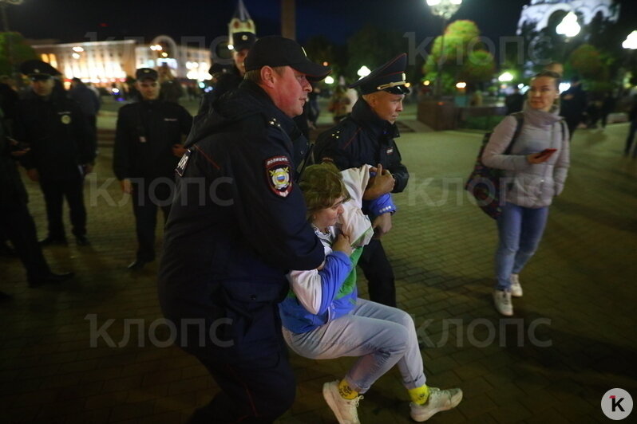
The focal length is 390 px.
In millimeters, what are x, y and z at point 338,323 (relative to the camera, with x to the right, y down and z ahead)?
(108, 614, 2156)

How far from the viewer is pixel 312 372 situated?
9.87 feet

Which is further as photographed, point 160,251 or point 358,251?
point 160,251

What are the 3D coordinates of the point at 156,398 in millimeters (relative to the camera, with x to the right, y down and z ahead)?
(-1125, 1297, 2711)

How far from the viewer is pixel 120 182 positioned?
437 cm

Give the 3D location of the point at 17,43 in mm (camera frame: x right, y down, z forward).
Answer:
(-30816, -17311, 40125)

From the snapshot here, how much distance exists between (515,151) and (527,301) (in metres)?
1.52

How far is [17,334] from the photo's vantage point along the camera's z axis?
3.39 m

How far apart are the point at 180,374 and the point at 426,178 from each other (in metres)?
7.23

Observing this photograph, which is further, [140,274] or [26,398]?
[140,274]

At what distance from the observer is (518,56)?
143 ft

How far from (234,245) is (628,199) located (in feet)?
26.6

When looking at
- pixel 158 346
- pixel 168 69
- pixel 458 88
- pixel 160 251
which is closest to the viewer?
pixel 158 346

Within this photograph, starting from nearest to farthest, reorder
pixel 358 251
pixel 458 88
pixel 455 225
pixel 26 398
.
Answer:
pixel 358 251
pixel 26 398
pixel 455 225
pixel 458 88

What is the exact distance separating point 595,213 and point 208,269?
696 cm

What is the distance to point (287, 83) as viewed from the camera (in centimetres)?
170

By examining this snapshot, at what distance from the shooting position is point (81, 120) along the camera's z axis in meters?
4.94

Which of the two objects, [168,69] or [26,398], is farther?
[168,69]

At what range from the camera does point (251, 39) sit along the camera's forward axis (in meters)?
3.92

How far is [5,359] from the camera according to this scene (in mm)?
3088

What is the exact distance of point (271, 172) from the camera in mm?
1479

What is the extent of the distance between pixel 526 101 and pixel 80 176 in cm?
526

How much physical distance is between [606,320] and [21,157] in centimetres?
625
